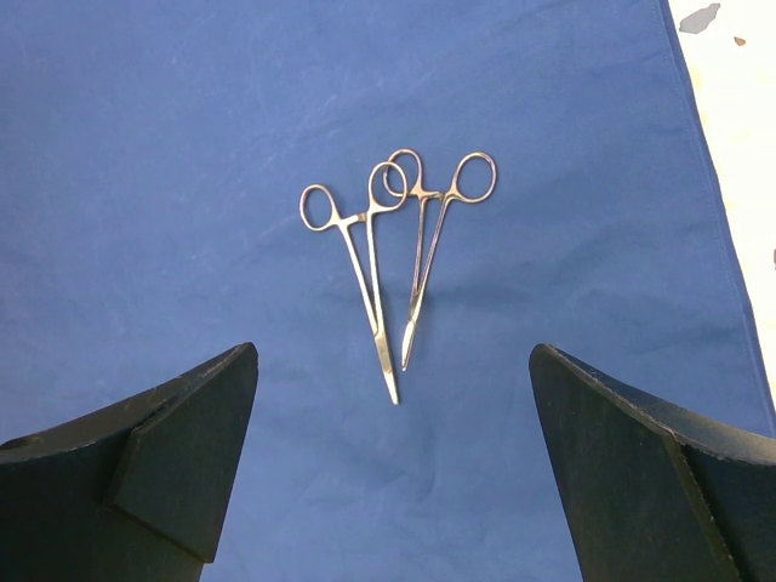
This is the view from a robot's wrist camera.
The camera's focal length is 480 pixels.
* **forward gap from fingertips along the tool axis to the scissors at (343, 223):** 13.5 cm
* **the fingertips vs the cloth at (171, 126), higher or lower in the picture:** lower
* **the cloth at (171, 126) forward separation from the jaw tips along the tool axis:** 21.7 cm
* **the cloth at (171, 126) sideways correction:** 15.5 cm to the left
